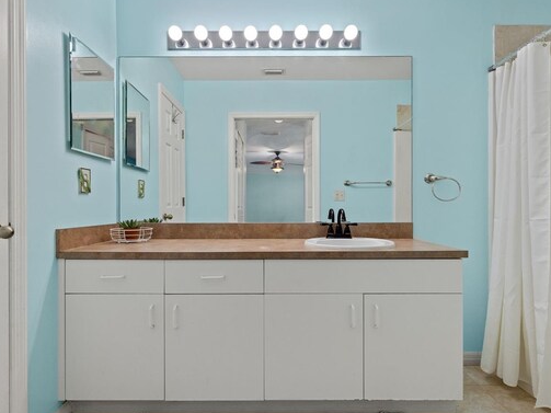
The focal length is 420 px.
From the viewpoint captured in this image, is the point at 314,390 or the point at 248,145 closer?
the point at 314,390

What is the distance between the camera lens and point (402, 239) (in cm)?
249

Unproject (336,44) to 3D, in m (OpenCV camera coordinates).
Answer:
(0.37, -0.96, 2.51)

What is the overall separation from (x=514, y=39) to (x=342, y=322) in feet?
6.55

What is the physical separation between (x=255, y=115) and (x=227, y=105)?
0.59 ft

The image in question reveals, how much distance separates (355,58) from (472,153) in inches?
36.0

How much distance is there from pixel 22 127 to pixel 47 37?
64cm

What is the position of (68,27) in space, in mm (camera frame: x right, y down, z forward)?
(-976, -843, 2042)

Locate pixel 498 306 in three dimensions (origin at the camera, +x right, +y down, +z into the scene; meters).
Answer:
(1.22, 0.55, 2.27)

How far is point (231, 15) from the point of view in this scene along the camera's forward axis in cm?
256

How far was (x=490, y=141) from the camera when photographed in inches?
97.5

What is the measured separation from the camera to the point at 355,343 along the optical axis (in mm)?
1909

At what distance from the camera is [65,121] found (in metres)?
2.00

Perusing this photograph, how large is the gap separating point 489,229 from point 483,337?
66cm

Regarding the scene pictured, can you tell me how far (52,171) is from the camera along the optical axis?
6.14ft

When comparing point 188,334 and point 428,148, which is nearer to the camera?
point 188,334

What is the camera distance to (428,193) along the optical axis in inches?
100

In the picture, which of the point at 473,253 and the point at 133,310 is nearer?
the point at 133,310

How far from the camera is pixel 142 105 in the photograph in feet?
8.45

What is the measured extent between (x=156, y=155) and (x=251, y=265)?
104 cm

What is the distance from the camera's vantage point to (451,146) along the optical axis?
254 cm
